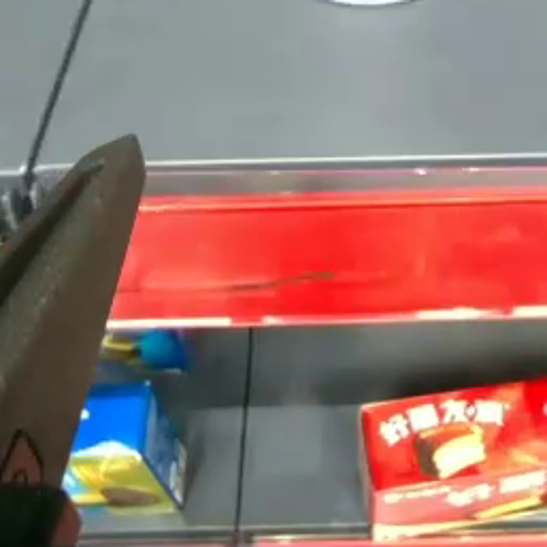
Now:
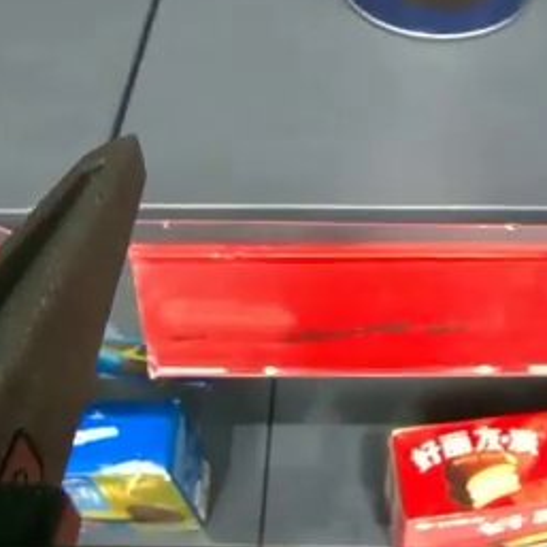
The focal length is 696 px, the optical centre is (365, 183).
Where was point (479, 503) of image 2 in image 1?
[446, 473]
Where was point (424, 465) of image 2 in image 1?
[392, 438]
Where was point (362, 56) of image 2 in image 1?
[294, 23]
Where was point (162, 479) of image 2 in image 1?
[134, 460]
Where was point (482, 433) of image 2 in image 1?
[448, 405]
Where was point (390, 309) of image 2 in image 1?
[317, 258]
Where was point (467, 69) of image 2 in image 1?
[394, 32]
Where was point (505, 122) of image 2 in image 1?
[428, 80]
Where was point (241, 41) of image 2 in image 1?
[178, 12]
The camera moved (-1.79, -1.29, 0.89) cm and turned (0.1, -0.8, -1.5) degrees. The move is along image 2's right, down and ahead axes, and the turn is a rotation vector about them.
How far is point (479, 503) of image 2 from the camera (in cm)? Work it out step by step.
In image 1: (446, 473)
Lens distortion: small
Corrected for the turn = (446, 473) rotated by (-0.1, 0.8, 1.5) degrees = (448, 477)
Disparity in x = 448 - 479 = -31 px
Pixels from centre = 448 - 365 = 83 px
Depth = (focal length * move right - pixels from centre * move ahead) / disparity = (696 * (-1.79) - 83 * 0.89) / (-31) = (-1245.84 - 73.87) / (-31) = -1319.71 / (-31) = 42.6 cm
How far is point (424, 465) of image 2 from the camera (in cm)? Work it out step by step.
In image 1: (392, 438)
Lens distortion: small
Corrected for the turn = (392, 438) rotated by (-0.1, 0.8, 1.5) degrees = (395, 440)
Disparity in x = 395 - 424 = -29 px
Pixels from centre = 395 - 365 = 30 px
Depth = (focal length * move right - pixels from centre * move ahead) / disparity = (696 * (-1.79) - 30 * 0.89) / (-29) = (-1245.84 - 26.7) / (-29) = -1272.54 / (-29) = 43.9 cm
